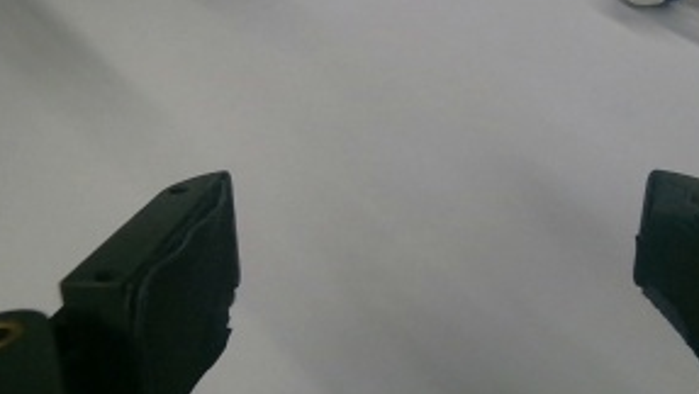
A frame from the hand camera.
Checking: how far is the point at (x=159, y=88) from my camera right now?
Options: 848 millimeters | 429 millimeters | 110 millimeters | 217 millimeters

217 millimeters

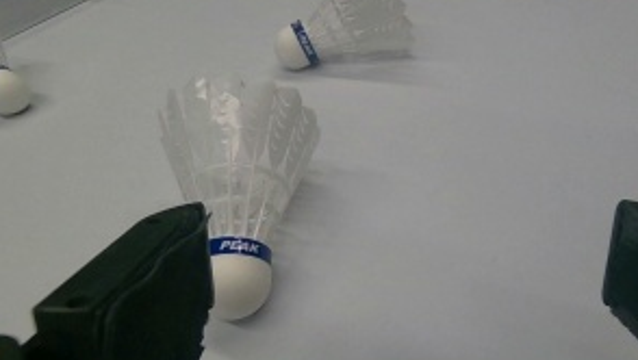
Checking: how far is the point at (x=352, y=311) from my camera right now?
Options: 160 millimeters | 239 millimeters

160 millimeters

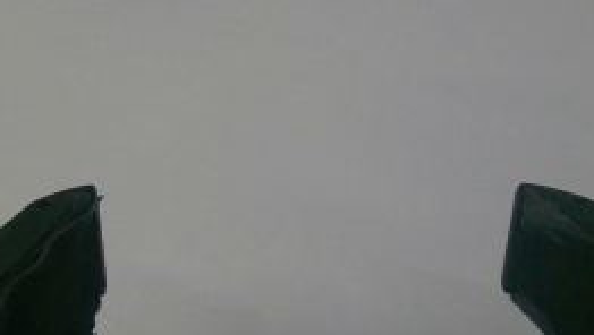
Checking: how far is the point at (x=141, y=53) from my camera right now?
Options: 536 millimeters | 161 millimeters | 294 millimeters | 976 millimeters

294 millimeters

